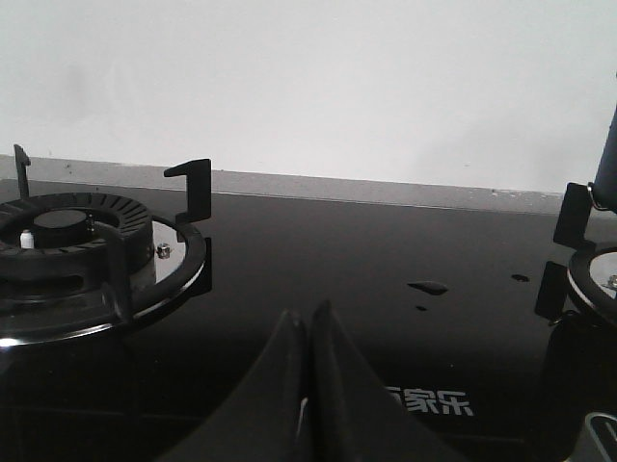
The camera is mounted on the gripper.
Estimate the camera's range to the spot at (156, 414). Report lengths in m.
approximately 0.211 m

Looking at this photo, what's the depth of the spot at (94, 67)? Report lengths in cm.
approximately 51.4 cm

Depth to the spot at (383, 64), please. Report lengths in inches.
approximately 20.1 in

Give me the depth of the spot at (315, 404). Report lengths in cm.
approximately 9.8 cm

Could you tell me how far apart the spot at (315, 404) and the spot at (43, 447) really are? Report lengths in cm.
approximately 15.3 cm

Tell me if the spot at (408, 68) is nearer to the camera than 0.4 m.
no

